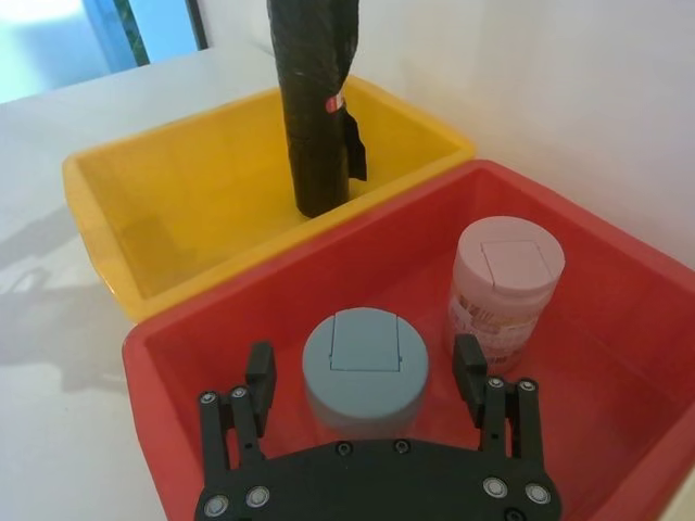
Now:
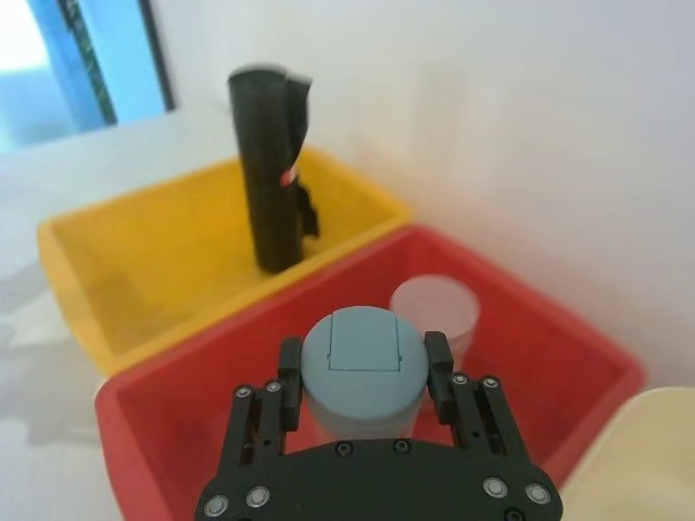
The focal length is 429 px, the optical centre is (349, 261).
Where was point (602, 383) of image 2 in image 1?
out of view
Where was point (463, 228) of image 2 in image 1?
[532, 167]
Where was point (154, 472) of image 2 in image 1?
[187, 429]
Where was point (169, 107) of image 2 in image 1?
[203, 47]
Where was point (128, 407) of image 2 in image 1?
[158, 356]
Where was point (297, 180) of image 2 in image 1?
[344, 108]
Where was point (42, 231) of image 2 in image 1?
[68, 167]
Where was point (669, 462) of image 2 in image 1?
out of view
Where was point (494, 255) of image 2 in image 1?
[570, 198]
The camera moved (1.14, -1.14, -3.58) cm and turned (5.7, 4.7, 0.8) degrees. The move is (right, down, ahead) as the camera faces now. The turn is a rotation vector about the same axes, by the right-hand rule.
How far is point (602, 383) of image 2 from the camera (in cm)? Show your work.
Match in image 1: out of view, so can't triangulate
Depth ≈ 23.6 cm
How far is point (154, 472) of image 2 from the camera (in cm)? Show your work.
Match in image 1: (187, 429)
Lens distortion: small
Without the rotation = (187, 429) rotated by (-5.7, -4.7, -0.8) degrees = (139, 490)
Parallax in y = 490 − 472 = 18 px
Pixels from centre = 490 − 261 = 229 px
Depth = (focal length × move down − pixels from centre × move ahead) ÷ parallax = (429 × (-1.14) − 229 × (-3.58)) ÷ 18 = (-489.06 − (-819.82)) ÷ 18 = 330.76 ÷ 18 = 18.4 cm
